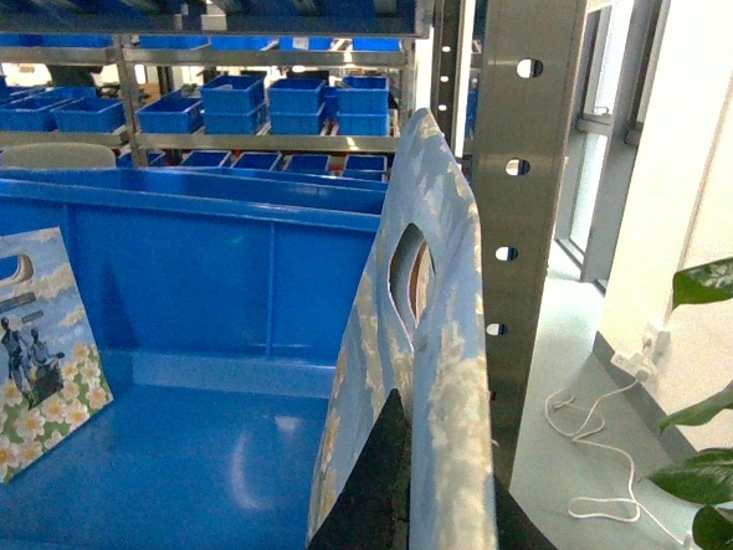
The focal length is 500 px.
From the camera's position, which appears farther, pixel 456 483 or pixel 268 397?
pixel 268 397

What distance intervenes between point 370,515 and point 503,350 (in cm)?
26.5

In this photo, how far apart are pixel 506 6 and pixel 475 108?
48mm

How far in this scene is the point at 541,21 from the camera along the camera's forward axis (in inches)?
9.42

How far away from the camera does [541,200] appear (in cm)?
27.4

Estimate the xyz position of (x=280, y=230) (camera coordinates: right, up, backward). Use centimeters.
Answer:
(-7.8, 4.0, -45.0)

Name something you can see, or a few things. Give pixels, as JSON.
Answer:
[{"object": "pale cloud-printed paper gift bag", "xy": [437, 354]}, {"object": "shallow blue plastic tray", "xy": [182, 464]}]

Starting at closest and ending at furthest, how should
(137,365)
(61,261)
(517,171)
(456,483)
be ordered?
(456,483) → (517,171) → (61,261) → (137,365)

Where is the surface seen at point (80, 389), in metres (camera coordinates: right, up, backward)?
(-0.232, -0.093, -0.398)

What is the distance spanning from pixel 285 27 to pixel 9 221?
2.229ft

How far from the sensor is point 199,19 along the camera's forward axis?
0.951 m

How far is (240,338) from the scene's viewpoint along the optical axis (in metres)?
0.482

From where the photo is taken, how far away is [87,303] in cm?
47.9

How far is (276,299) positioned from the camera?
0.469 metres

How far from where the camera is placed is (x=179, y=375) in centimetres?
47.3

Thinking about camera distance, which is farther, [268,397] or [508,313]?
[268,397]

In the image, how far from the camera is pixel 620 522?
4.207 ft

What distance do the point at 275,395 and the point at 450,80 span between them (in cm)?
65.8
